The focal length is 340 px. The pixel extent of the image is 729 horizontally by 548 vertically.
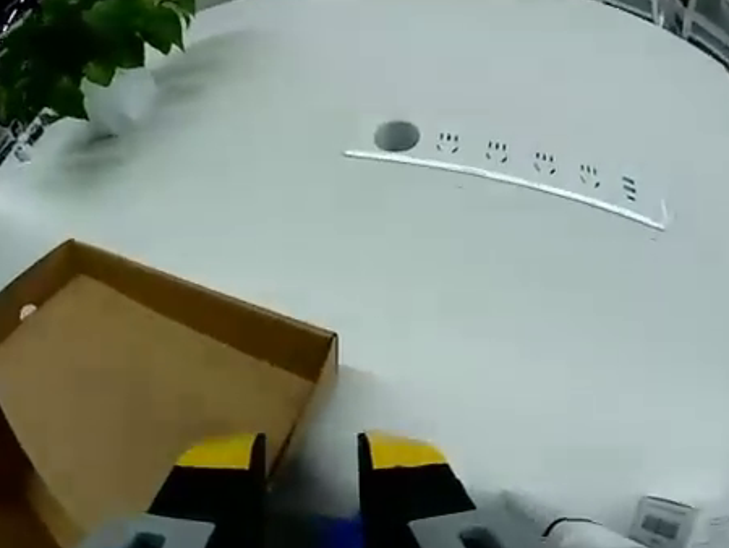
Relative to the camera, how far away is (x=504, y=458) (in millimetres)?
162

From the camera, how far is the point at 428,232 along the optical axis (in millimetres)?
234

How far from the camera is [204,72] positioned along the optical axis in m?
0.440

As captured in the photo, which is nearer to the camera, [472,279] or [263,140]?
[472,279]

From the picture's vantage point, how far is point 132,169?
35.5 cm

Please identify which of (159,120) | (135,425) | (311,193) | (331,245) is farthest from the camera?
(159,120)

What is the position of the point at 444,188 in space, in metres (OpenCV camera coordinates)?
(0.062, -0.064, 0.249)

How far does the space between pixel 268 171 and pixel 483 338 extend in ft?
0.744

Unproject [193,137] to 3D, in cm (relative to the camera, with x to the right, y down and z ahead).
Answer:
(-19.9, -16.8, 35.0)

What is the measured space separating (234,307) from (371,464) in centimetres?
12.9

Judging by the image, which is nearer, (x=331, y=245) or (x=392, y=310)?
(x=392, y=310)

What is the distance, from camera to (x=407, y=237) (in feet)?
0.771

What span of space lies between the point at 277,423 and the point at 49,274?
0.276m

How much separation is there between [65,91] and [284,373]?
0.430 metres

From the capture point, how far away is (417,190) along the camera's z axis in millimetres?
252

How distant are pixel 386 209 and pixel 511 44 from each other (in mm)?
313

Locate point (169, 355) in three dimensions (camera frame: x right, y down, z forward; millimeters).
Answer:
(-128, 55, 196)

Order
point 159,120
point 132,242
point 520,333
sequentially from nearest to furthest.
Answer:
1. point 520,333
2. point 132,242
3. point 159,120

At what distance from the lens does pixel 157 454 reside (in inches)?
5.48

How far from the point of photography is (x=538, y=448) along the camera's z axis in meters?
0.160

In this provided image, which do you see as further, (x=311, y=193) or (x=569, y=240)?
(x=311, y=193)

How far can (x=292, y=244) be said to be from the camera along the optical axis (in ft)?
0.819

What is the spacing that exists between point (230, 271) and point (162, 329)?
0.070 m
